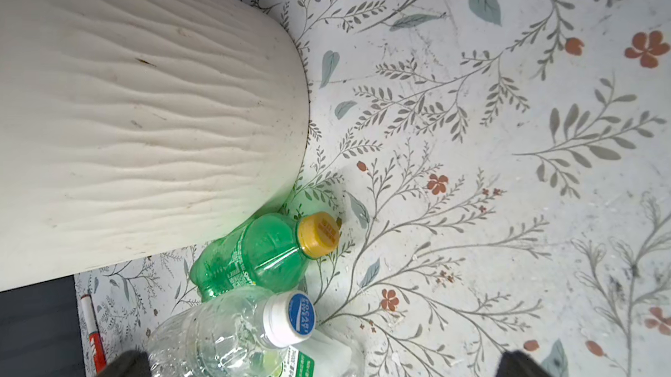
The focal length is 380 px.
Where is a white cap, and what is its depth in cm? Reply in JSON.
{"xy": [289, 317], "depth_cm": 23.8}
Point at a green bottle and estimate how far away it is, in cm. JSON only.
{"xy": [263, 255], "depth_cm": 29.4}
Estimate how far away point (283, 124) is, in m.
0.309
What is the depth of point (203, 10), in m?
0.265
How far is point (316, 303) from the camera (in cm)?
32.8
